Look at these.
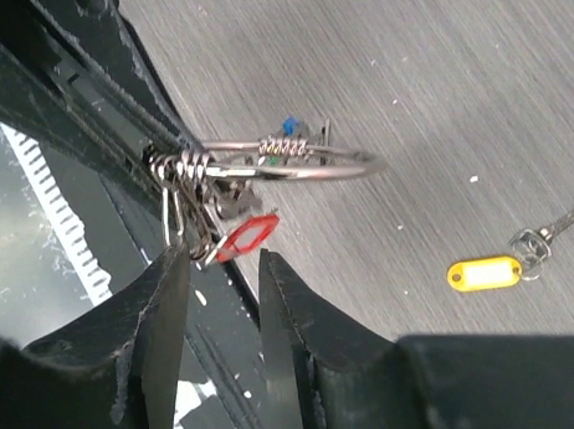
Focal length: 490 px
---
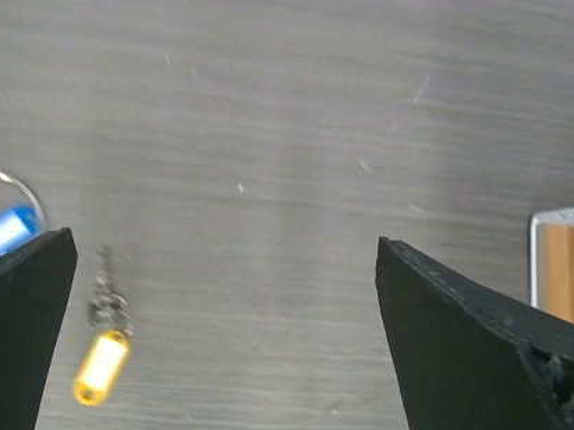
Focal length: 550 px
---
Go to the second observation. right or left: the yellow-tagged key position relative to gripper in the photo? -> Left.
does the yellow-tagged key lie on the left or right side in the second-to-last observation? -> Right.
